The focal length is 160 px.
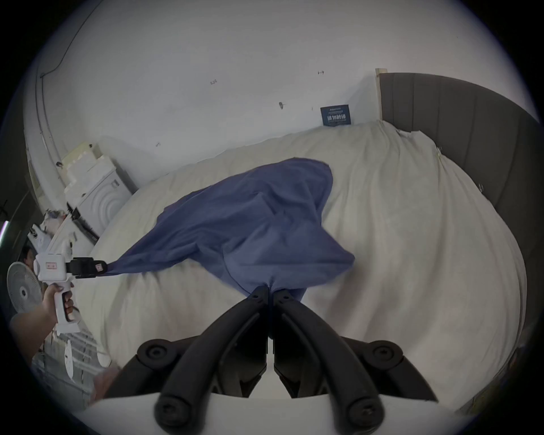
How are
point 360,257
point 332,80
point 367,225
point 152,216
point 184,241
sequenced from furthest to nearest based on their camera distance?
point 332,80
point 152,216
point 184,241
point 367,225
point 360,257

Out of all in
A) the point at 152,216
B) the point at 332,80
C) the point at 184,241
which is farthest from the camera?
the point at 332,80

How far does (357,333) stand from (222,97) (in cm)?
115.0

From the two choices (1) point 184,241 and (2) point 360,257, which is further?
(1) point 184,241

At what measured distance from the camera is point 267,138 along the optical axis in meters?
0.944

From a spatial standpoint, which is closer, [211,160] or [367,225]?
[367,225]

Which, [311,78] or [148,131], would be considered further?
[148,131]

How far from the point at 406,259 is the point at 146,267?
1.884ft

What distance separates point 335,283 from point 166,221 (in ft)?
1.350

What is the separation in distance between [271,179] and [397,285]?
0.340 m

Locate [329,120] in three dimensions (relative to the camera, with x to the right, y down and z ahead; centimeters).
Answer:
(34.9, -58.9, 81.8)

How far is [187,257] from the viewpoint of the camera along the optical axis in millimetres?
335

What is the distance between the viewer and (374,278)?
19.8cm

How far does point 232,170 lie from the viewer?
2.099 ft

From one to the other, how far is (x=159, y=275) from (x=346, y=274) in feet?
1.377

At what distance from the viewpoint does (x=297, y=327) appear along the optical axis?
0.064m

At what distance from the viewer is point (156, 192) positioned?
82.5 centimetres

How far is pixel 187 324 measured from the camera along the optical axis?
229 mm

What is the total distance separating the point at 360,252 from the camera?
0.768 ft

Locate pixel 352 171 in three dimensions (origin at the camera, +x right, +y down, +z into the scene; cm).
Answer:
(21.5, -12.5, 38.8)

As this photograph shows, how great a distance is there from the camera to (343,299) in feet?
0.637

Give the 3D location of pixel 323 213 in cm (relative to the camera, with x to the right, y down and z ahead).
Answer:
(10.3, -0.8, 31.6)

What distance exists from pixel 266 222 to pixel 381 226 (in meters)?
0.220
